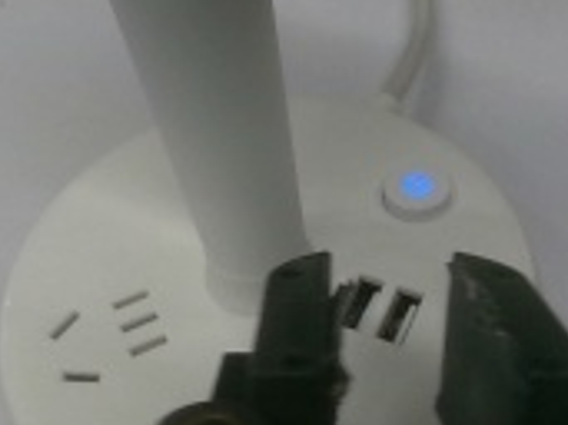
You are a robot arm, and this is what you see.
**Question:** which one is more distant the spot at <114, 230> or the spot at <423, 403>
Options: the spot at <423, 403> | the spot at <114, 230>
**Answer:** the spot at <114, 230>

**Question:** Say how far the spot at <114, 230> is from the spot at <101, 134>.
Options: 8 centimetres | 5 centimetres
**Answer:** 8 centimetres

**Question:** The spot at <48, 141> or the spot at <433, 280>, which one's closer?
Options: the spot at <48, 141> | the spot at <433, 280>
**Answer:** the spot at <433, 280>

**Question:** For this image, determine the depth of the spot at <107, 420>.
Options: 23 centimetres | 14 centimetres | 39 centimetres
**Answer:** 14 centimetres

